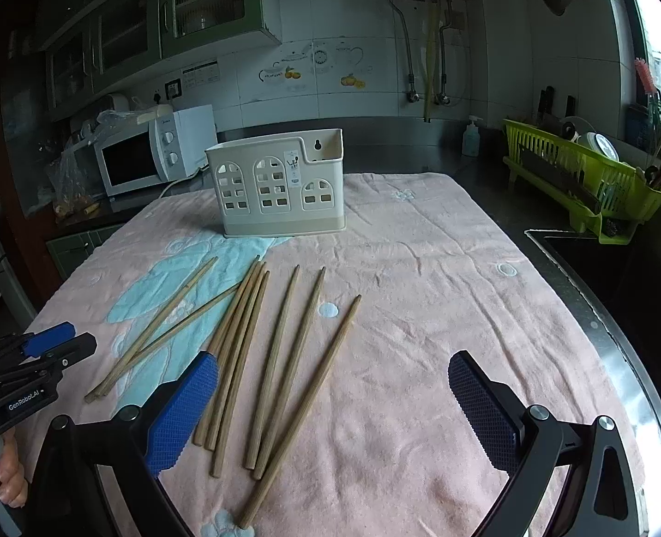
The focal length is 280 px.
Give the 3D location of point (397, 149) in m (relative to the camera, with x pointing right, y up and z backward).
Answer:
(0.256, 0.454, -1.001)

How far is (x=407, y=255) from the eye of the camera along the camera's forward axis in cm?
35.3

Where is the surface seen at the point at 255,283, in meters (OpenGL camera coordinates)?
(-0.088, -0.017, -0.325)

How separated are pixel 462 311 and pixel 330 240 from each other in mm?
205

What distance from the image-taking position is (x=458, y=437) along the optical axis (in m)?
0.161

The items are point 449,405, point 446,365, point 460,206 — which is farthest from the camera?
point 460,206

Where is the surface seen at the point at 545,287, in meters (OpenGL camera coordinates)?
(0.266, -0.022, -0.279)

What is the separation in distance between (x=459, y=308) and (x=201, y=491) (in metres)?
0.281

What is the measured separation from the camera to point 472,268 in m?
0.318

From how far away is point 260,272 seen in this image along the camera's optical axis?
337mm

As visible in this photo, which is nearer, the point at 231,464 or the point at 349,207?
the point at 231,464

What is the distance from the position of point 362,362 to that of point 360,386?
2.3cm

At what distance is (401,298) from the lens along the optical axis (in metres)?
0.289

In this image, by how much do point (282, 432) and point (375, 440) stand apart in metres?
0.066

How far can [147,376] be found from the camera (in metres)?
0.218

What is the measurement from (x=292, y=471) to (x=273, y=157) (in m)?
0.350

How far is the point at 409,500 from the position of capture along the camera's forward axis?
0.129 metres

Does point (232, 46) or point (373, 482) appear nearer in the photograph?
point (373, 482)

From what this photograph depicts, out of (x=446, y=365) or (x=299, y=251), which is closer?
(x=446, y=365)

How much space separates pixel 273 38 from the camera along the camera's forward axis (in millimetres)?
767

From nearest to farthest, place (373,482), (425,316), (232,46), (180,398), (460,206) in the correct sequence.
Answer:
(180,398) → (373,482) → (425,316) → (460,206) → (232,46)

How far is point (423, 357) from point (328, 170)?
263mm

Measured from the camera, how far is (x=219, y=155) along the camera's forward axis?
35.7 centimetres
